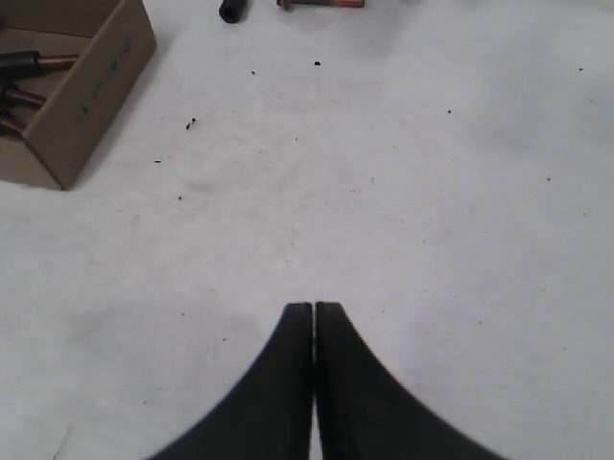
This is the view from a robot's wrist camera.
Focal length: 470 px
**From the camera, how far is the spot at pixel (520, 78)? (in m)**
About 0.351 m from the camera.

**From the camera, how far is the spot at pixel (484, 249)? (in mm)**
Looks like 276 mm.

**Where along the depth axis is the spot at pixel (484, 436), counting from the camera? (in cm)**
Somewhere near 22.3 cm.

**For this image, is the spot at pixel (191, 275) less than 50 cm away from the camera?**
yes

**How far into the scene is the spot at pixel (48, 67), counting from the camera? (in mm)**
It's 368 mm away.

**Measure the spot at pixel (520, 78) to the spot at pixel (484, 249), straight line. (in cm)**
About 15.2 cm.

